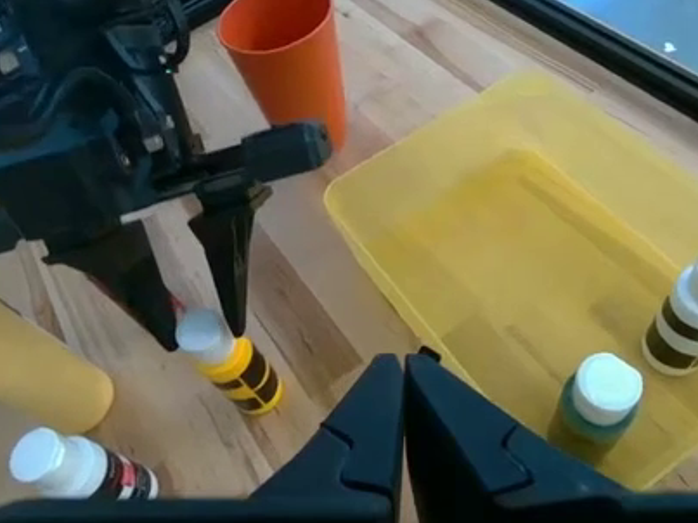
Which has less clearance from the photo's top edge, the small yellow-and-black striped bottle at [234, 366] or the orange-red cup? Answer: the orange-red cup
Dragging a cursor across the photo from the right edge to the left edge, which would it pass first, the small yellow-and-black striped bottle at [234, 366] or the white cap at [608, 380]? Answer: the white cap
With one ping from a sonar on the camera, would it pick up the echo off the orange-red cup after the one off the white cap at [608, 380]? Answer: yes
Could the gripper sweep through the whole left half of the photo and hit the small yellow-and-black striped bottle at [234, 366]? Answer: yes
In a swap of the orange-red cup and the white cap at [608, 380], is the white cap at [608, 380]'s trip across the image toward the right or left? Answer: left
To look directly at the yellow tray at [523, 224], should a person facing the camera head-on turn left or right? Answer: left
